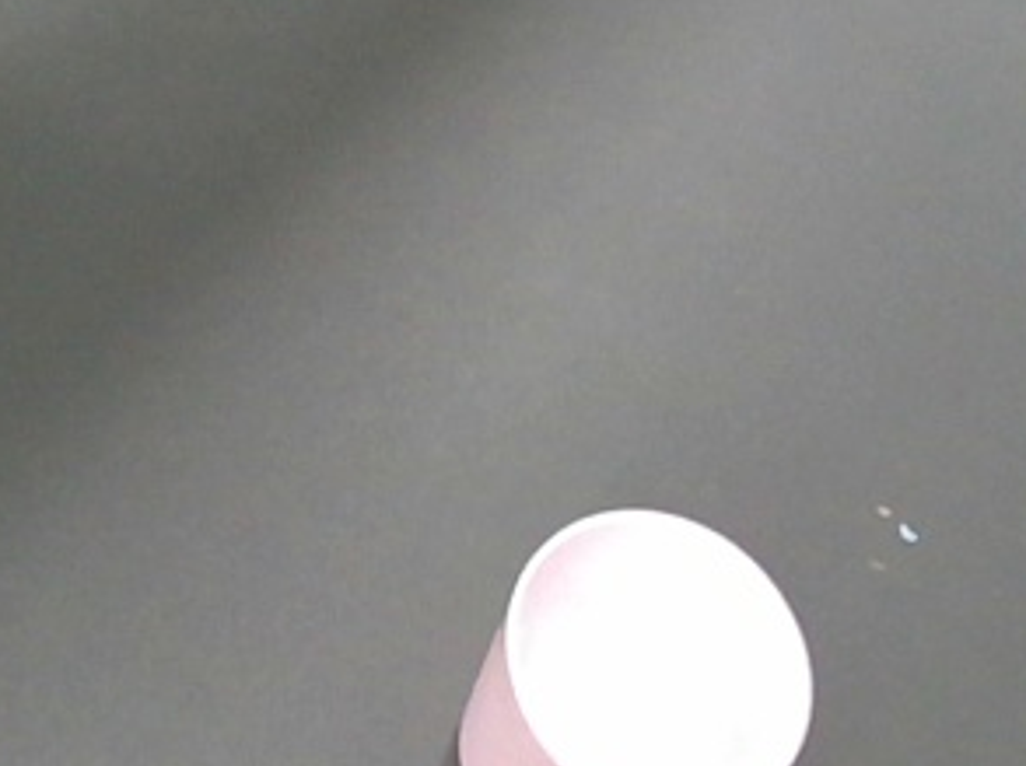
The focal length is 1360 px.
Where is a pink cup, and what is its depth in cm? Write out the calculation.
Pixel: (642, 690)
Endpoints: (463, 721), (797, 627)
Size in pixels = √((797 - 463)² + (721 - 627)²) = 347 px
Physical size ≈ 8.7 cm
Distance = focal length · physical size / size in pixels = 1360 · 8.7 / 347 = 34.1 cm
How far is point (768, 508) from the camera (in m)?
0.448
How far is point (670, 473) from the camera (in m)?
0.442
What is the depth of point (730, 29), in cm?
56.1
